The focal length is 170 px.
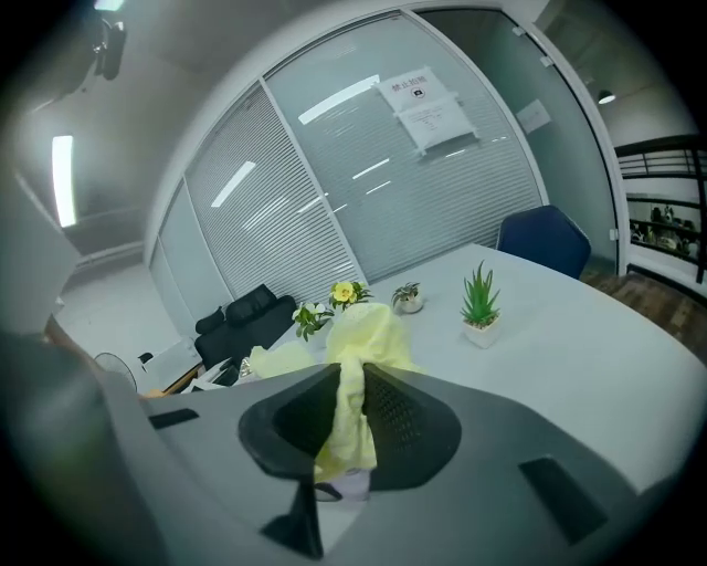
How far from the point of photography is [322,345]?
45.0 cm

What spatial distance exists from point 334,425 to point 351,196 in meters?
0.886

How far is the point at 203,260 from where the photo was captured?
1.244 m

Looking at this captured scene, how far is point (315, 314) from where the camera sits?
454 mm

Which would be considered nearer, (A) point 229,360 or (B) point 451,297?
(B) point 451,297

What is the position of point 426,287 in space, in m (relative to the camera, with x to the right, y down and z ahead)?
(0.252, 0.024, 0.518)

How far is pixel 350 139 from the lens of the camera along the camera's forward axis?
0.704 meters

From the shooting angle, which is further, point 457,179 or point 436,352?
point 457,179

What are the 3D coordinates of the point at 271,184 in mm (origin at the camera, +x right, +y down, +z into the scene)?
(-480, -587, 874)

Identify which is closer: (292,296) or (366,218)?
(366,218)

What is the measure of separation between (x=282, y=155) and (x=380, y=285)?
3.065 feet

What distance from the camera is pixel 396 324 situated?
0.403ft

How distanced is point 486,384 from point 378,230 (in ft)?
2.519

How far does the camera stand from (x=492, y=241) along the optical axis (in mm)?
676

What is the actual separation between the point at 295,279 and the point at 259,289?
0.820 feet

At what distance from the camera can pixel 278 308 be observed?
37.77 inches

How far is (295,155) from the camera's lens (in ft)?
2.586
